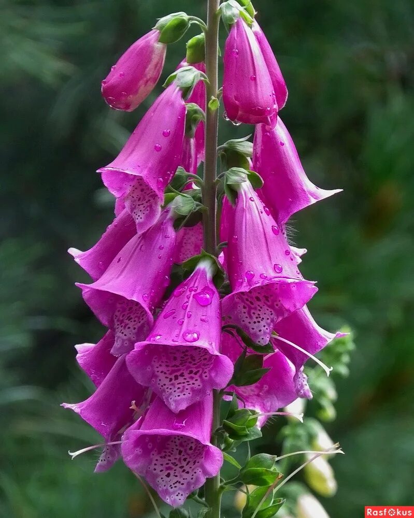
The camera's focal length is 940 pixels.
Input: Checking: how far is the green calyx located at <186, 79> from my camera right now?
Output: About 11.4 inches.
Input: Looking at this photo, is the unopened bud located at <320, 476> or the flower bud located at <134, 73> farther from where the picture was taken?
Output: The unopened bud.
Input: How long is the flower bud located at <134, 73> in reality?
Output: About 1.1 inches.
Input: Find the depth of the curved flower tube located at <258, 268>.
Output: About 10.9 inches.
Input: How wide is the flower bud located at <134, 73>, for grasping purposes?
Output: About 0.6 inches.
